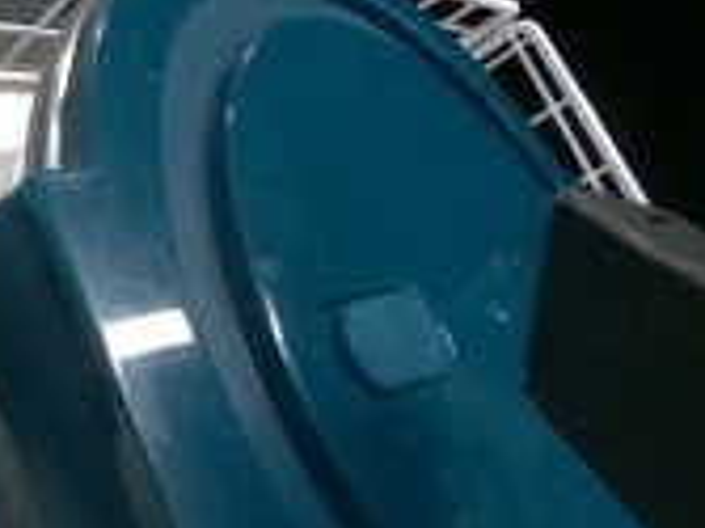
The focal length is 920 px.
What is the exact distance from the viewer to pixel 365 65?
6.41 inches

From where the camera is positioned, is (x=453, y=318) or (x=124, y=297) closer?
(x=124, y=297)

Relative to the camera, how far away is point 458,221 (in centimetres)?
16.1

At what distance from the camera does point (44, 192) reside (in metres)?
0.085

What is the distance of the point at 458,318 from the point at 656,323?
0.051m

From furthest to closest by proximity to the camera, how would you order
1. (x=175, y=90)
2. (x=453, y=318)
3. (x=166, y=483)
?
(x=453, y=318) > (x=175, y=90) > (x=166, y=483)

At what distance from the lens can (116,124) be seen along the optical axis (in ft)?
0.326

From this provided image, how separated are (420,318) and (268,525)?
0.156 feet

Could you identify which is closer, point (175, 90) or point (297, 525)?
point (297, 525)

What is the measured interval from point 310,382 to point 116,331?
0.026 meters

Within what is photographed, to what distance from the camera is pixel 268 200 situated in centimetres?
11.5

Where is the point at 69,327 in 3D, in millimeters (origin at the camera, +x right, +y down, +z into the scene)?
(-27, 6, 83)

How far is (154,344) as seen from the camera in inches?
3.43

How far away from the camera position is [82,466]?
0.272 feet

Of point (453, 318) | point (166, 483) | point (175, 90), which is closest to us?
point (166, 483)

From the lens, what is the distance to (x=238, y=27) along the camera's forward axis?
0.138 m

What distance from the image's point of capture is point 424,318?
0.129 m

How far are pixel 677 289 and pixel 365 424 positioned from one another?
3.6 centimetres

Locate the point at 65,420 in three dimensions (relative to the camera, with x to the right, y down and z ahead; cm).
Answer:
(-2.7, 1.5, 8.4)

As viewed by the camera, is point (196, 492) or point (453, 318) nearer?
point (196, 492)

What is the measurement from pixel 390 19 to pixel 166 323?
4.33 inches

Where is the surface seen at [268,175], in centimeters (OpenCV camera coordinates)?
(-1.1, -1.1, 11.8)

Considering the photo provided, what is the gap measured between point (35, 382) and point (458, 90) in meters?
0.130
